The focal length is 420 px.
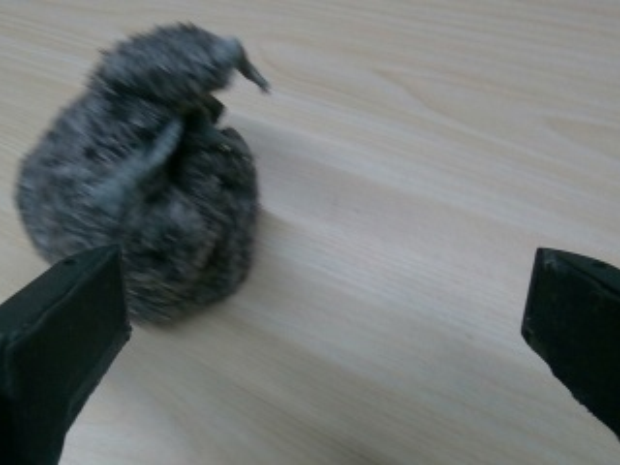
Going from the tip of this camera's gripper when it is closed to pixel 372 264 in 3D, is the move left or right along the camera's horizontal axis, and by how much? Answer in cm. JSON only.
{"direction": "right", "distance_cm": 2.2}

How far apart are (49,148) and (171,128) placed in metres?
0.04

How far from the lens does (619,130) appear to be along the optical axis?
20.0 cm

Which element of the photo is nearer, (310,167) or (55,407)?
(55,407)

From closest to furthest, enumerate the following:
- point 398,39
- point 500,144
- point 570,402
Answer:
1. point 570,402
2. point 500,144
3. point 398,39

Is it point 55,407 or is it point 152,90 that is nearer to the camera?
point 55,407

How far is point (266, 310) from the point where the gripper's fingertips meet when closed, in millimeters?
56

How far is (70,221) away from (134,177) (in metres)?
0.02

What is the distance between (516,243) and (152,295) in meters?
0.14

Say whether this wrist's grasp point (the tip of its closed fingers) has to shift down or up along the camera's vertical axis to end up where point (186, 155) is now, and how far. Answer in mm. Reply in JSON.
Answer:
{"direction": "up", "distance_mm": 30}

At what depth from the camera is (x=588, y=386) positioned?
78mm

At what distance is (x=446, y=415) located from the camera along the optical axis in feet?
0.46

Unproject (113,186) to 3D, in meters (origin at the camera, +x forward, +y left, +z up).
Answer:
(0.108, 0.052, 0.012)

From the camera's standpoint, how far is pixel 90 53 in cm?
24.0

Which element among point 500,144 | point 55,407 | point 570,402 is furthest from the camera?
point 500,144

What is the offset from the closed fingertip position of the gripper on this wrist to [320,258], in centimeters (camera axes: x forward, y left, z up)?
(5.8, -0.2, -0.4)

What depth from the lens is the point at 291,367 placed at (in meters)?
0.15

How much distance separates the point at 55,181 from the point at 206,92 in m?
0.05

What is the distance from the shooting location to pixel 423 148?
198 mm

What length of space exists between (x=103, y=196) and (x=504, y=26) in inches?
9.31

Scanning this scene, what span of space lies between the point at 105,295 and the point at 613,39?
27.8cm

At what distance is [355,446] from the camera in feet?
0.45

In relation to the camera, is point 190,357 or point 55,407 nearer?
point 55,407

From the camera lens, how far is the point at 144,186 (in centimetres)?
11.0

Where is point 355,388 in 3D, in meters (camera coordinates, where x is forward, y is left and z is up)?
(0.145, -0.015, -0.053)

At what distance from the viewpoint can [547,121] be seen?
0.20m

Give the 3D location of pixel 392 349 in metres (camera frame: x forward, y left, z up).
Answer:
(0.151, -0.029, -0.042)
